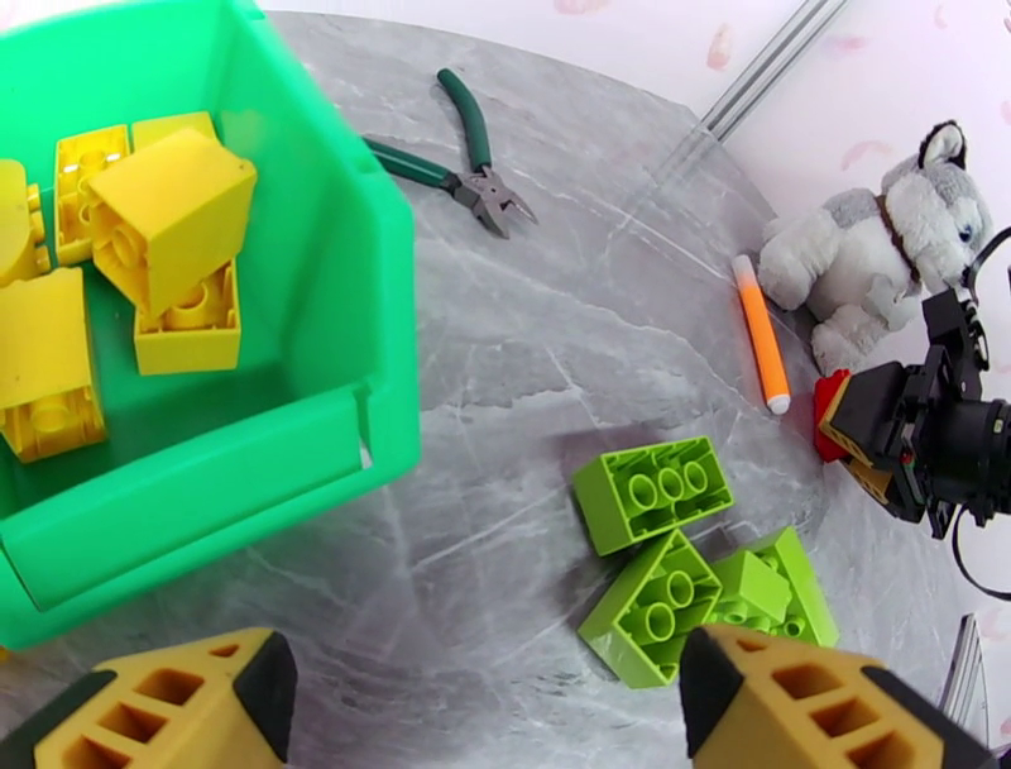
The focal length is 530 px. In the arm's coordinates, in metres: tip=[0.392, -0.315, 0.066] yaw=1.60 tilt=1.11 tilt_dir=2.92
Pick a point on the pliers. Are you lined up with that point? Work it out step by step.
Pliers: at (482, 190)
Spot straight below the gripper: (407, 669)
Error right in the image ≈ 0.016 m
Error up in the image ≈ 0.204 m
Image right, in the arm's axes = (cos(yaw), sin(yaw)) = (cos(1.60), sin(1.60)) = (-0.029, 1.000)
Image up, in the arm's axes = (-sin(yaw), cos(yaw)) = (-1.000, -0.029)
Move = error right * image right + error up * image up = 0.016 * (-0.029, 1.000) + 0.204 * (-1.000, -0.029) = (-0.204, 0.010) m
New position = tip + move = (0.392, -0.315) + (-0.204, 0.010) = (0.188, -0.305) m
Distance to move = sqrt((-0.204)^2 + 0.010^2) = 0.204 m
Lined up (within 0.02 m)? 0.204 >= 0.02, so no
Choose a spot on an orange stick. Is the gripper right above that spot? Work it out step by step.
Orange stick: at (756, 314)
Spot straight below the gripper: (407, 669)
Error right in the image ≈ 0.217 m
Error up in the image ≈ 0.209 m
Image right, in the arm's axes = (cos(yaw), sin(yaw)) = (cos(1.60), sin(1.60)) = (-0.029, 1.000)
Image up, in the arm's axes = (-sin(yaw), cos(yaw)) = (-1.000, -0.029)
Move = error right * image right + error up * image up = 0.217 * (-0.029, 1.000) + 0.209 * (-1.000, -0.029) = (-0.215, 0.211) m
New position = tip + move = (0.392, -0.315) + (-0.215, 0.211) = (0.177, -0.104) m
Distance to move = sqrt((-0.215)^2 + 0.211^2) = 0.301 m
Lined up (within 0.02 m)? 0.301 >= 0.02, so no
